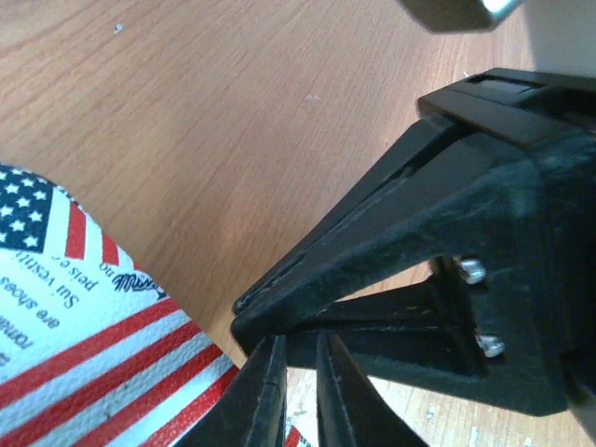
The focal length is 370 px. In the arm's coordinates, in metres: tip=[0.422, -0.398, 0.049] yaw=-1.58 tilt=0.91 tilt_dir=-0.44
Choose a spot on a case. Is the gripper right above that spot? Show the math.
Case: at (85, 326)
Where the gripper would land: (299, 357)
Error right in the image ≈ -0.050 m
Error up in the image ≈ 0.006 m
Image right, in the arm's axes = (cos(yaw), sin(yaw)) = (cos(-1.58), sin(-1.58)) = (-0.009, -1.000)
Image up, in the arm's axes = (-sin(yaw), cos(yaw)) = (1.000, -0.009)
Move = error right × image right + error up × image up = -0.050 × (-0.009, -1.000) + 0.006 × (1.000, -0.009) = (0.006, 0.050) m
New position = tip + move = (0.422, -0.398) + (0.006, 0.050) = (0.428, -0.348) m
Distance to move = √(0.006² + 0.050²) = 0.050 m
Lined up (within 0.02 m)? 0.050 ≥ 0.02, so no
